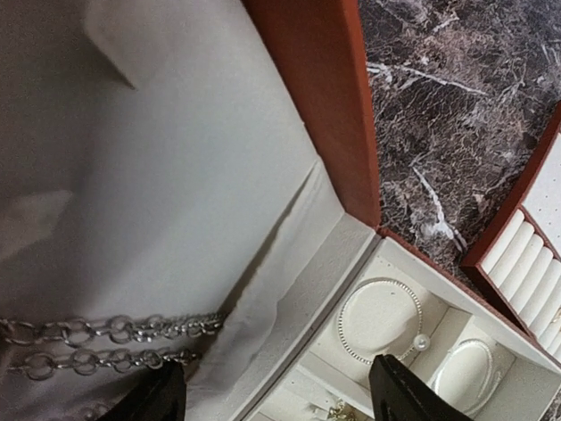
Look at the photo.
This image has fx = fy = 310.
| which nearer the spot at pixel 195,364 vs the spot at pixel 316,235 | The spot at pixel 195,364. |
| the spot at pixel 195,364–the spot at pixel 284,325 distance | 53 mm. |
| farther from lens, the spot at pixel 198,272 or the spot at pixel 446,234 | The spot at pixel 446,234. |
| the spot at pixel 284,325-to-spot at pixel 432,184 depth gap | 64 mm. |
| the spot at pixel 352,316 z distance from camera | 189 mm. |
